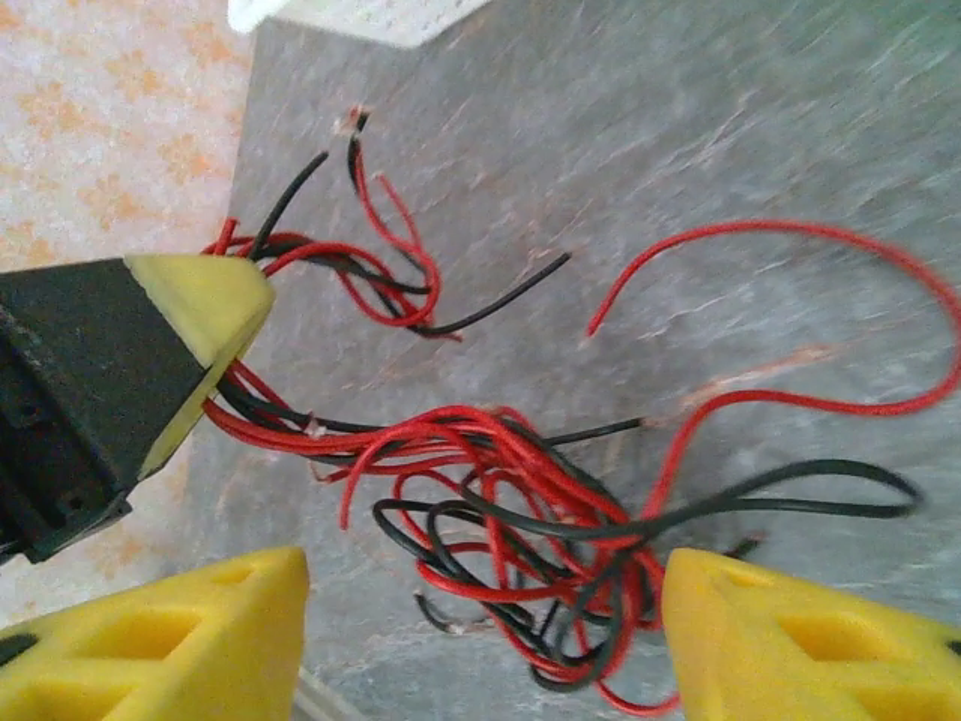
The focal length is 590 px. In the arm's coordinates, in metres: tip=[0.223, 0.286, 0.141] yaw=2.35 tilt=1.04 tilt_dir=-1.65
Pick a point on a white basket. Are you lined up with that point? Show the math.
White basket: at (406, 23)
Going straight down, the gripper lands at: (799, 543)
Error right in the image ~ -0.163 m
Error up in the image ~ 0.280 m
Image right, in the arm's axes = (cos(yaw), sin(yaw)) = (cos(2.35), sin(2.35)) = (-0.703, 0.711)
Image up, in the arm's axes = (-sin(yaw), cos(yaw)) = (-0.711, -0.703)
Move = error right * image right + error up * image up = -0.163 * (-0.703, 0.711) + 0.280 * (-0.711, -0.703) = (-0.084, -0.313) m
New position = tip + move = (0.223, 0.286) + (-0.084, -0.313) = (0.139, -0.027) m
Length of the move = sqrt((-0.084)**2 + (-0.313)**2) = 0.324 m
Lined up (within 0.02 m)? 0.324 >= 0.02, so no
